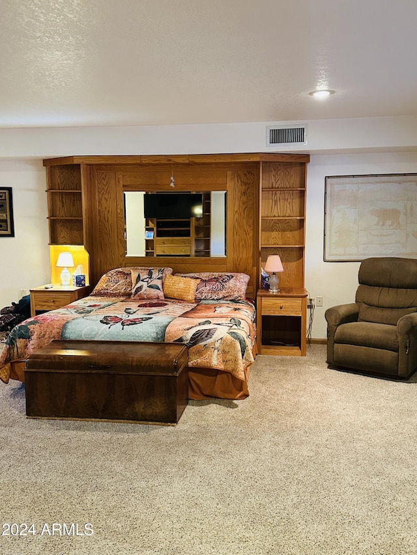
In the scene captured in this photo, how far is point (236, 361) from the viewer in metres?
3.69

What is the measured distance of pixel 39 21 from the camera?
2.53 metres

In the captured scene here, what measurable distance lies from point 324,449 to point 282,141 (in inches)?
128

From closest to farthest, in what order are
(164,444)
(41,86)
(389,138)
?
(164,444), (41,86), (389,138)

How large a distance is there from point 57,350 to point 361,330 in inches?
106

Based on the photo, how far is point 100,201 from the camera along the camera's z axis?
5.89 meters

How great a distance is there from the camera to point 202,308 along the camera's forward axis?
475cm

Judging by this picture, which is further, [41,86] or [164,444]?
[41,86]

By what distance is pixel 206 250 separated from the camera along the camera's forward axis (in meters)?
5.75

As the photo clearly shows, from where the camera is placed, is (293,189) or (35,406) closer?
(35,406)

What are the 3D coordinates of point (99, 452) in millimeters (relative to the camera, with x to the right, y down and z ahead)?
(-679, 1091, 3035)

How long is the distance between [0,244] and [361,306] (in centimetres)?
437

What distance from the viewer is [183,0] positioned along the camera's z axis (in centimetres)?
229

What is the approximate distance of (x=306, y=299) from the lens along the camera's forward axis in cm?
517

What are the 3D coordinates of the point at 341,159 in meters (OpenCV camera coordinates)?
(1.49, -1.33, 5.48)

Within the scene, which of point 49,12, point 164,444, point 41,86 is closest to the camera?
point 49,12

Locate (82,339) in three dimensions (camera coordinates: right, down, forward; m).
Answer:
(-1.03, 0.51, 3.99)

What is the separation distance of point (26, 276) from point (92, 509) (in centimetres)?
424

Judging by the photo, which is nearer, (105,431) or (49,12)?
(49,12)

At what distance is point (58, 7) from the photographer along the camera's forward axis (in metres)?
2.36

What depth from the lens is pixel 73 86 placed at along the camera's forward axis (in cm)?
369

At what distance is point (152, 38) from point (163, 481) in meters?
2.48

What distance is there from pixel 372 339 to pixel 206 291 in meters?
1.77
